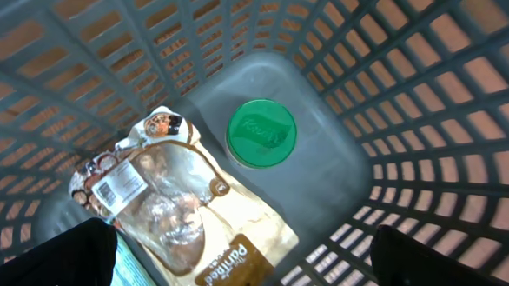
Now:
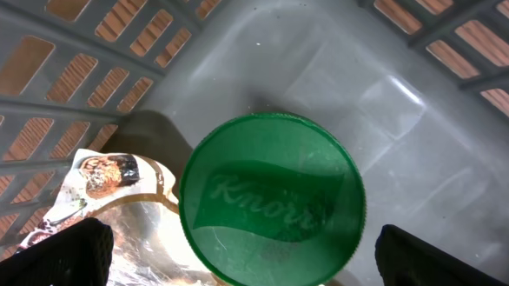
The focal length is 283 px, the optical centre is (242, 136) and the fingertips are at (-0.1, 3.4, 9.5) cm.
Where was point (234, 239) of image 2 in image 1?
[250, 141]
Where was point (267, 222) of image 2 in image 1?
[261, 138]
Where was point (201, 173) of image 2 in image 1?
[242, 115]
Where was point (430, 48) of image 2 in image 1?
[326, 98]
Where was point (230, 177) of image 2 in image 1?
[250, 120]
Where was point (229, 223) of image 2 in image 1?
[247, 137]
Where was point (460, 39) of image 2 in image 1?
[336, 95]
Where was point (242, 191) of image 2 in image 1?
[254, 125]
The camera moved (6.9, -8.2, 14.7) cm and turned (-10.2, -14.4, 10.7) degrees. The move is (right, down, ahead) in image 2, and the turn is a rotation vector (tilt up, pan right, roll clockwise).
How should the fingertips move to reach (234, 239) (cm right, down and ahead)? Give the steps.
Match in image 1: (250, 141)
Lens distortion: small
Corrected for the turn = (250, 141) rotated by (10.2, 14.4, -10.7) degrees = (320, 81)
Shift in y = 81 − 239 = -158 px
Pixels from centre = 81 − 136 = -55 px
Depth = (focal length × move down − pixels from centre × move ahead) ÷ shift = (283 × (-8.2) − (-55) × 14.7) ÷ (-158) = (-2320.6 − (-808.5)) ÷ (-158) = -1512.1 ÷ (-158) = 9.6 cm
Right of the camera = (x − centre x) × depth ÷ focal length = (234 − 242) × 9.6 ÷ 283 = -0.3 cm
Down from the camera = (y − centre y) × depth ÷ focal length = (239 − 136) × 9.6 ÷ 283 = 3.5 cm
From the fingertips = (right, down, depth) − fingertips = (-0.3, 3.5, 9.6) − (-0.1, 3.4, 9.5) = (-0.2, 0.1, 0.1) cm
Between the fingers? yes
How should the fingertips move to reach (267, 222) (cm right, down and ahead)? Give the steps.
Match in image 1: (261, 138)
Lens distortion: small
Corrected for the turn = (261, 138) rotated by (10.2, 14.4, -10.7) degrees = (331, 75)
Shift in y = 75 − 222 = -147 px
Pixels from centre = 75 − 136 = -61 px
Depth = (focal length × move down − pixels from centre × move ahead) ÷ shift = (283 × (-8.2) − (-61) × 14.7) ÷ (-147) = (-2320.6 − (-896.7)) ÷ (-147) = -1423.9 ÷ (-147) = 9.7 cm
Right of the camera = (x − centre x) × depth ÷ focal length = (267 − 242) × 9.7 ÷ 283 = 0.9 cm
Down from the camera = (y − centre y) × depth ÷ focal length = (222 − 136) × 9.7 ÷ 283 = 2.9 cm
From the fingertips = (right, down, depth) − fingertips = (0.9, 2.9, 9.7) − (-0.1, 3.4, 9.5) = (1.0, -0.5, 0.2) cm
Between the fingers? yes
